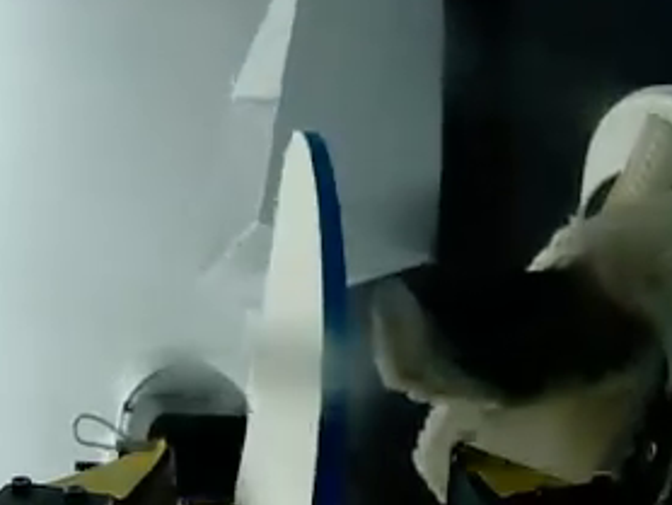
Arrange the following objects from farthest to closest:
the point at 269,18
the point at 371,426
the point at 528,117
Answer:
the point at 269,18
the point at 371,426
the point at 528,117

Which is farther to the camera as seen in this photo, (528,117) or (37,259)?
(37,259)

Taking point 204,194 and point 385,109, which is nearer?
point 385,109

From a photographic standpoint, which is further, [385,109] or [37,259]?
[37,259]

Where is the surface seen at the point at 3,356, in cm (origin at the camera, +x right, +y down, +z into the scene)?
(-99.2, 30.3, 127.5)

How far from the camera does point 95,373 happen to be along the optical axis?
4.496 feet

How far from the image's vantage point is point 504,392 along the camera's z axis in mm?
104

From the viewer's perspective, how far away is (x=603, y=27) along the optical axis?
9.77 inches

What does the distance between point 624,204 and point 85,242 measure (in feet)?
5.005

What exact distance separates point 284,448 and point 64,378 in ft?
4.869

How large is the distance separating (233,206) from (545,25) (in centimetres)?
51.9

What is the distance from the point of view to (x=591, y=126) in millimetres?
254

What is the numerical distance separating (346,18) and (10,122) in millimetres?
1433

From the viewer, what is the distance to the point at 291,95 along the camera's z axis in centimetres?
36.6

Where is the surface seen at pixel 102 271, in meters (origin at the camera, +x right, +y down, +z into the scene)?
(-0.697, 0.053, 1.420)

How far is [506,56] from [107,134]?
56.12 inches

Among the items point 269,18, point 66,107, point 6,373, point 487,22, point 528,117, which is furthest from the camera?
point 66,107

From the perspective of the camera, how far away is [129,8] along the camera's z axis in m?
1.528

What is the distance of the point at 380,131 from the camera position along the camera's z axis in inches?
15.35

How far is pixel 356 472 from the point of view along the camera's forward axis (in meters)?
0.445

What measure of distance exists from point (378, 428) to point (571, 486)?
1.173 ft

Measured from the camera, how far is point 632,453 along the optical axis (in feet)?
0.362

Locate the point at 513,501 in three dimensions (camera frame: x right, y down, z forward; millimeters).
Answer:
(32, 44, 80)
